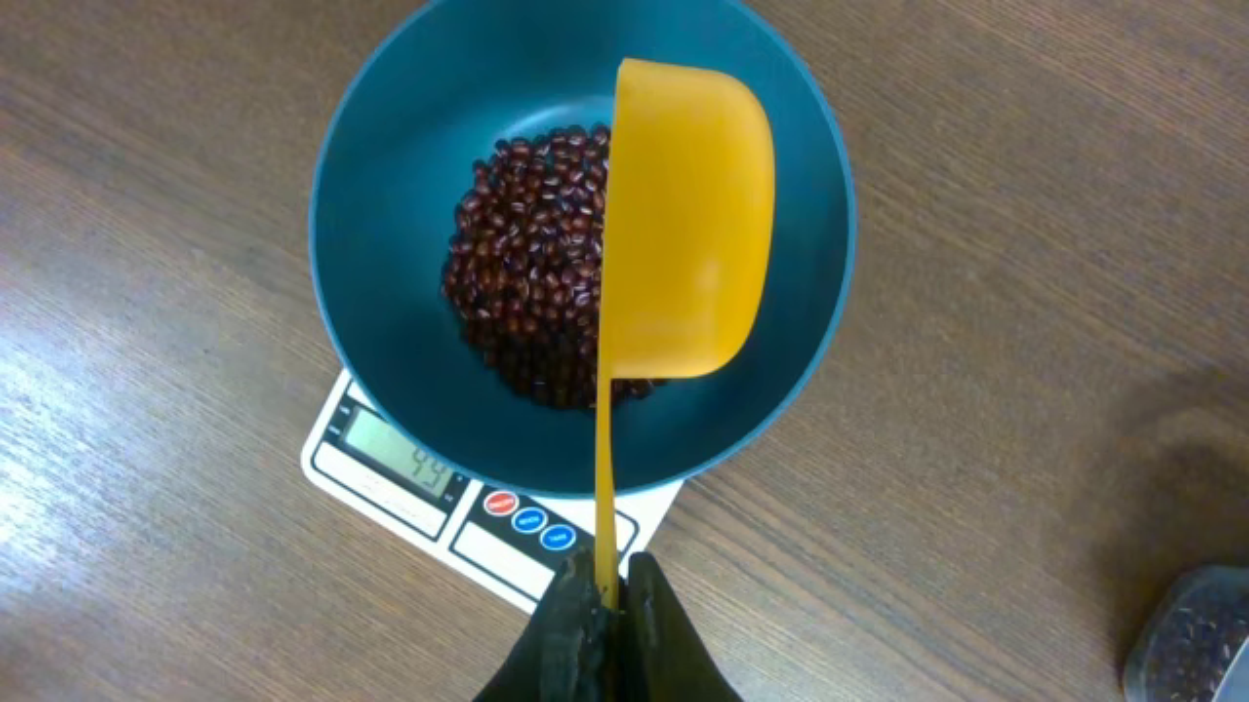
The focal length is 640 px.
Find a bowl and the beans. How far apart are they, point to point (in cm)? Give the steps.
Bowl: pixel (381, 178), depth ≈ 22.2 cm
Beans: pixel (518, 256), depth ≈ 25.3 cm
Gap across the image ≈ 4.9 cm
Depth gap = 25.3 − 22.2 = 3.1 cm
Straight-line distance = √(gap across the image² + depth gap²) = √(4.9² + 3.1²) = 5.8 cm
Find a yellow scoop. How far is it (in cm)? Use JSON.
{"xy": [684, 217], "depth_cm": 11.4}
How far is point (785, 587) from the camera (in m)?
0.291
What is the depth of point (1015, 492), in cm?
28.9
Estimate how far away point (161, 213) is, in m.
0.305
